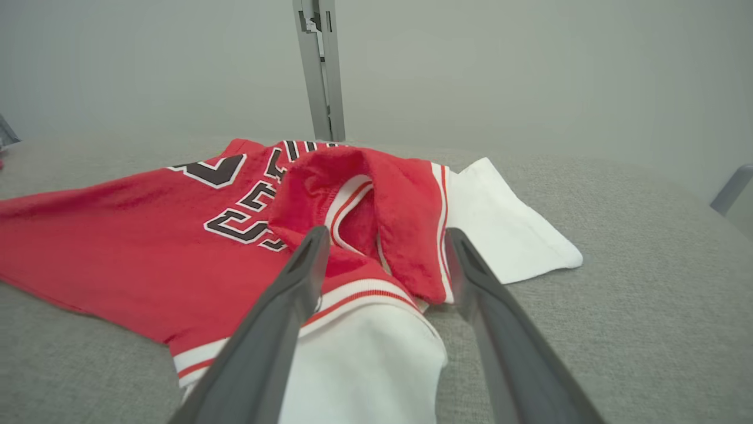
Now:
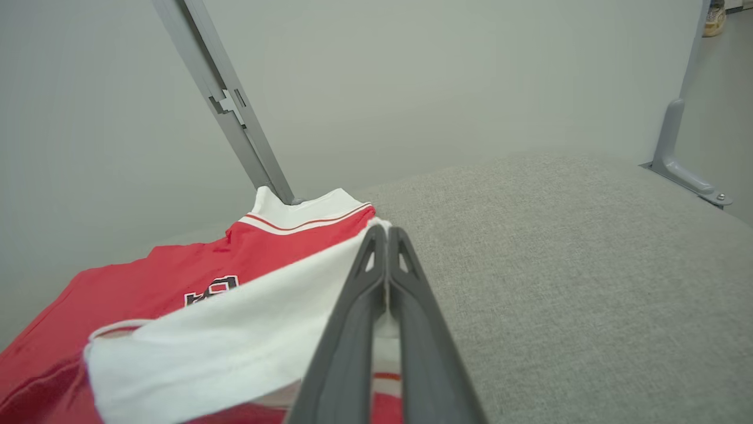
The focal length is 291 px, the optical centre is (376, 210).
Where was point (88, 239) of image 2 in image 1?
[138, 121]
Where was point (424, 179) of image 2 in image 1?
[501, 156]
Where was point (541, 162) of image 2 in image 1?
[623, 174]
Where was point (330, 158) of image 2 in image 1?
[394, 112]
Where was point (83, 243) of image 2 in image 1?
[132, 123]
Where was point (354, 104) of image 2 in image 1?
[437, 65]
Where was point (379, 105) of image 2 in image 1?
[462, 74]
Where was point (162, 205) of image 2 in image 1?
[218, 109]
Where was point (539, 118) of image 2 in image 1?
[611, 138]
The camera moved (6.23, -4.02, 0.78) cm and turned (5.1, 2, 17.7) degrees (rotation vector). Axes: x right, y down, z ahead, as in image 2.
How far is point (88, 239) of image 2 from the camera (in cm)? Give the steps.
Match in image 1: (138, 121)
Lens distortion: too large to triangulate
Depth ≈ 72.1 cm
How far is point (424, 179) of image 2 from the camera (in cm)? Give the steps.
Match in image 1: (501, 156)
Lens distortion: small
With the camera's turn undone = (501, 156) rotated by (-5.1, -2, -17.7) degrees = (470, 150)
Disparity in x = 470 - 424 = 46 px
Pixels from centre = 470 - 376 = 94 px
Depth = (focal length * move right - pixels from centre * move ahead) / disparity = (291 * 6.23 - 94 * 0.78) / 46 = (1812.93 - 73.32) / 46 = 1739.61 / 46 = 37.8 cm
